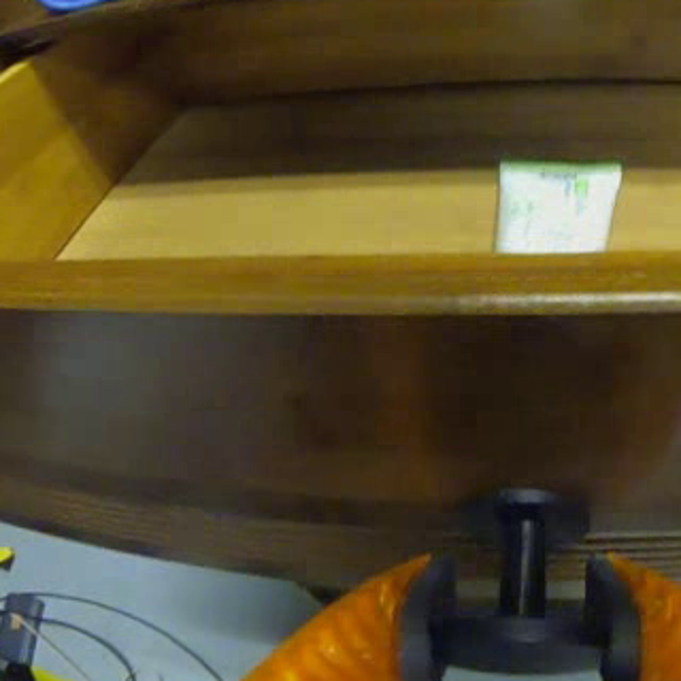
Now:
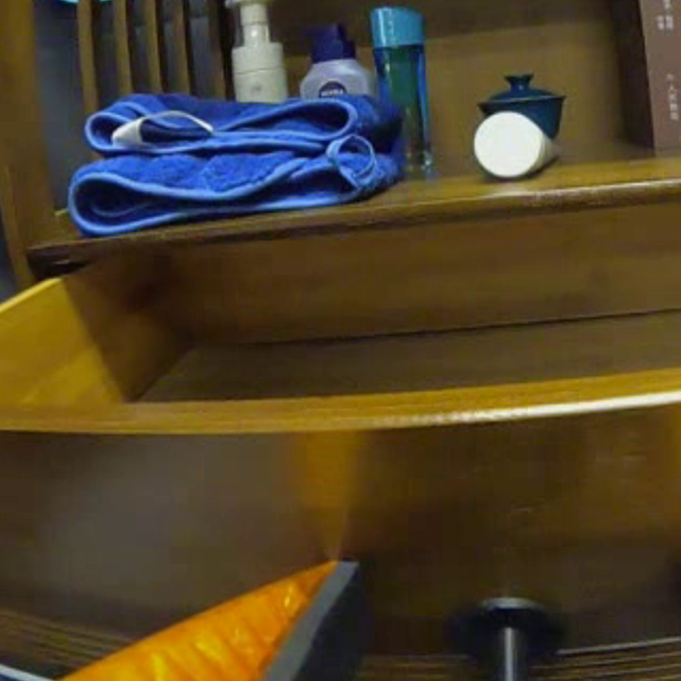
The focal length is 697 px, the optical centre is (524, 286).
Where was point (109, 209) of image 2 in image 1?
out of view
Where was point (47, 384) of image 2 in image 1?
[22, 177]
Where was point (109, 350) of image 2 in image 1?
[88, 127]
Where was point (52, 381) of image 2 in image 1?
[27, 174]
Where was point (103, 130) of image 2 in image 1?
out of view
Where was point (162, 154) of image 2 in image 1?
out of view
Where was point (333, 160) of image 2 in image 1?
out of view
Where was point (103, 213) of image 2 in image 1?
out of view
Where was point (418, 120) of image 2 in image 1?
out of view
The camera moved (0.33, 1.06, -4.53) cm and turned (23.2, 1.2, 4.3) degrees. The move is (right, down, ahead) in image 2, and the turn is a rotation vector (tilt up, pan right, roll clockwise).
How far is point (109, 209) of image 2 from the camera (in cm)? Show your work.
In image 1: out of view, so can't triangulate
Depth ≈ 33.3 cm
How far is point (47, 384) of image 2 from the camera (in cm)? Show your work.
In image 1: (22, 177)
Lens distortion: too large to triangulate
Depth ≈ 30.2 cm
